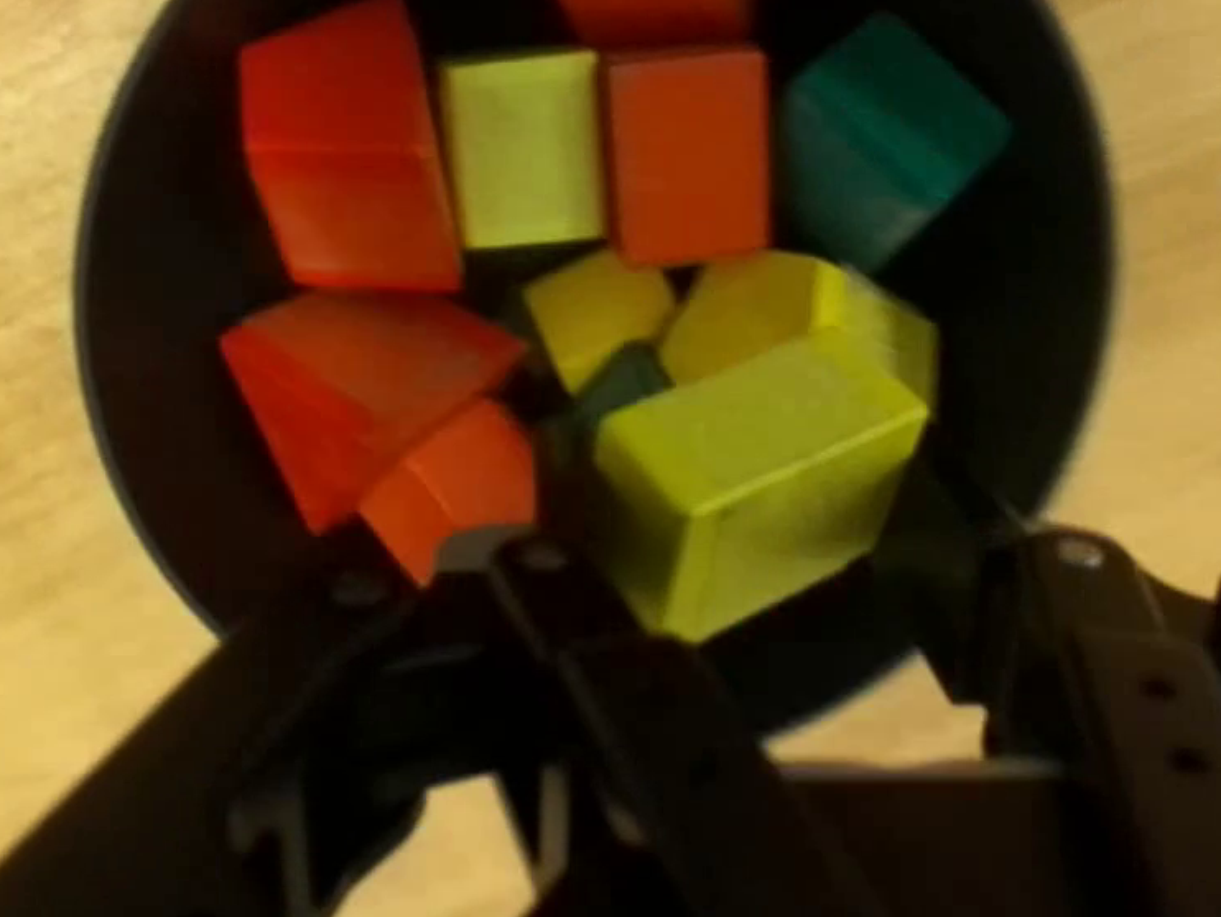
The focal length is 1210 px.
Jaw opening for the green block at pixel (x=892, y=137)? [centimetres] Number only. 3.7
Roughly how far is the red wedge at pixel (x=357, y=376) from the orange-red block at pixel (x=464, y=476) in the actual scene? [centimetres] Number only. 2.7
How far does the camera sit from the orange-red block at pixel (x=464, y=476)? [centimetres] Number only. 21.5
